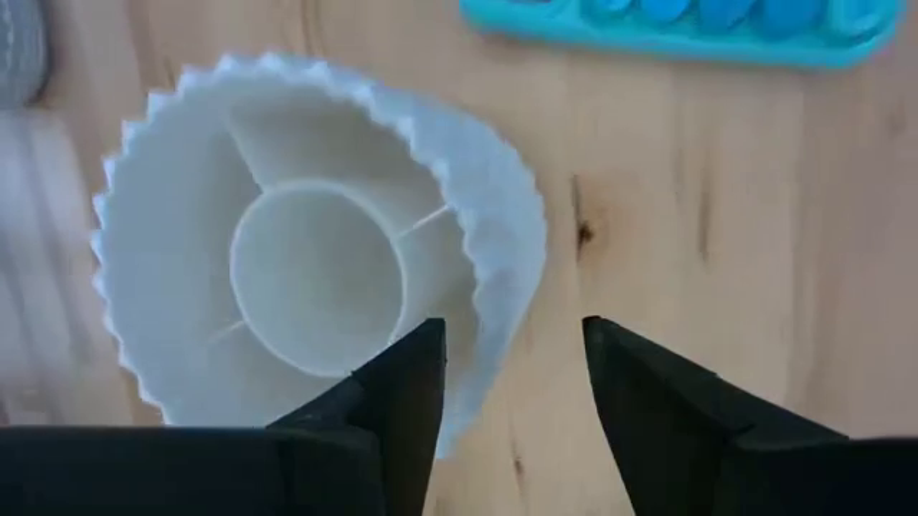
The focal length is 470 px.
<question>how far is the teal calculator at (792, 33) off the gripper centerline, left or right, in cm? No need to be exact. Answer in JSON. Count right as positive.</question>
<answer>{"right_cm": 11}</answer>
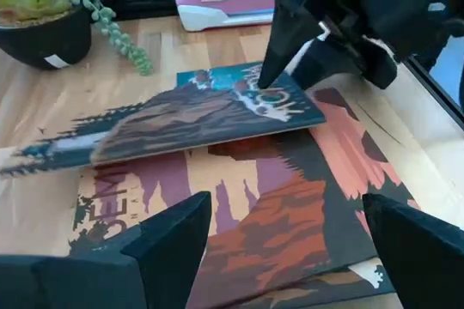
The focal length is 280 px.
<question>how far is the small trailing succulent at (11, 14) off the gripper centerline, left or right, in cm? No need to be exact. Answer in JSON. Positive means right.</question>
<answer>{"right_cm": -26}</answer>
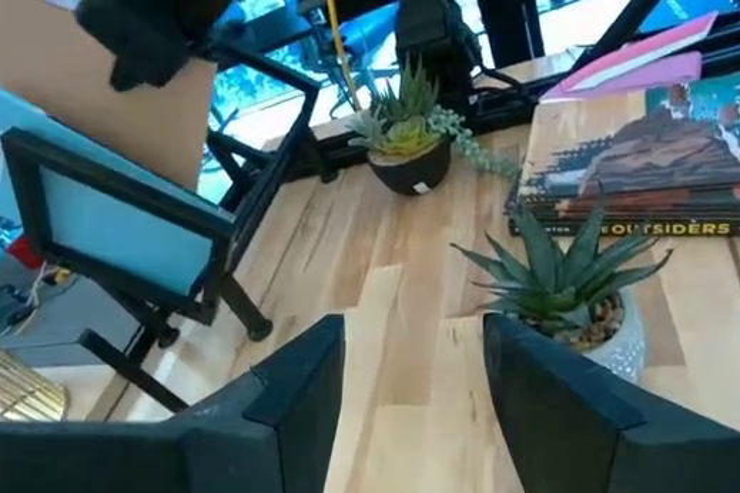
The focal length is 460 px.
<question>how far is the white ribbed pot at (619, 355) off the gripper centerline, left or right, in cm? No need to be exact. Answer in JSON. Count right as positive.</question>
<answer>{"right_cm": 15}</answer>
